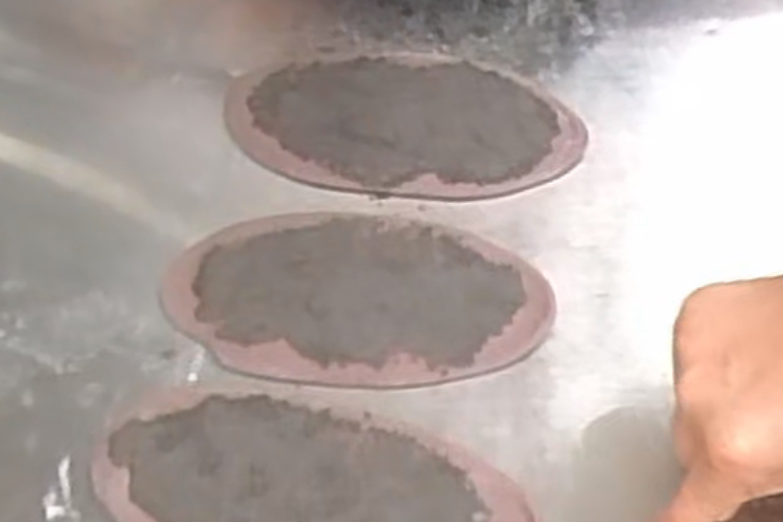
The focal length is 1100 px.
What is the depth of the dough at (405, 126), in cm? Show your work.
Edges: (223, 112), (587, 135)
Actual size ≈ 20.1 cm
Size in the image = sqrt((587 - 223)^2 + (135 - 112)^2) = 365 px
Distance from the camera = focal length * actual size / size in the image = 1100 * 20.1 / 365 = 60.6 cm
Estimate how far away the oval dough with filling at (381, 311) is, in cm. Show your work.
Edges: (160, 291), (554, 309)
Actual size ≈ 19.8 cm
Size in the image = sqrt((554 - 160)^2 + (309 - 291)^2) = 394 px
Distance from the camera = focal length * actual size / size in the image = 1100 * 19.8 / 394 = 55.3 cm
